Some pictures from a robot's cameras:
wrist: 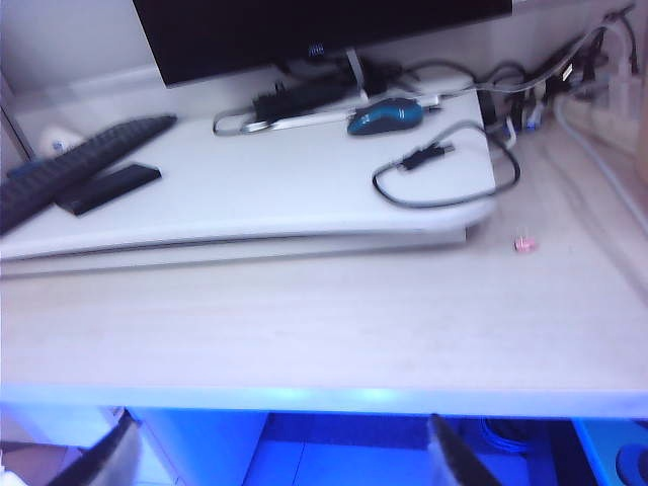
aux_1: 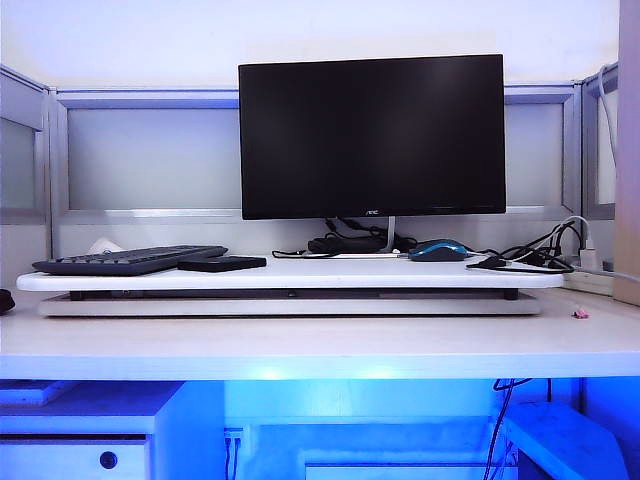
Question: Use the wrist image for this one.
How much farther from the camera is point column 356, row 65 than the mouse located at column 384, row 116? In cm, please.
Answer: Close to 17.3 cm.

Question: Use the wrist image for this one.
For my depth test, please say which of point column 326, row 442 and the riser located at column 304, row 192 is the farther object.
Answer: Point column 326, row 442, I'd say.

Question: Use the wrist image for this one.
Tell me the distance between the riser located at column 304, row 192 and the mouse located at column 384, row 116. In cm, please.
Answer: Best guess: 15.8 cm.

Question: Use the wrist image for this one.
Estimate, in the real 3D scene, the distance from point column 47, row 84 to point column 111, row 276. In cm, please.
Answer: Roughly 63.9 cm.

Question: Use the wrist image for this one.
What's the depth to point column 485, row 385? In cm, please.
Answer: About 29.6 cm.

